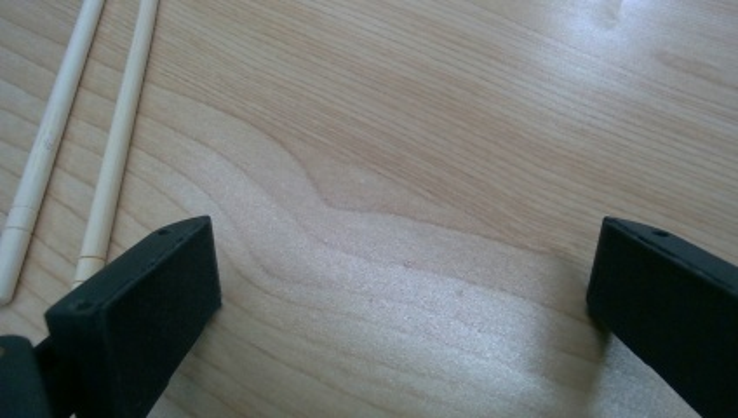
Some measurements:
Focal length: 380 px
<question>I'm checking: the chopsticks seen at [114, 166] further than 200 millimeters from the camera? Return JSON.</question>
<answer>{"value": false}</answer>
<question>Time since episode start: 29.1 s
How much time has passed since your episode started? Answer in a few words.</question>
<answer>29.1 seconds</answer>
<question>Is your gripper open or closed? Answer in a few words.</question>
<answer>It is open.</answer>
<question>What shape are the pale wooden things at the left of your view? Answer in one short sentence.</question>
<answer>They are long, thin, straight rods.</answer>
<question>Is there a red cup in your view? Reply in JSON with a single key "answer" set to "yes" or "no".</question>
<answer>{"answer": "no"}</answer>
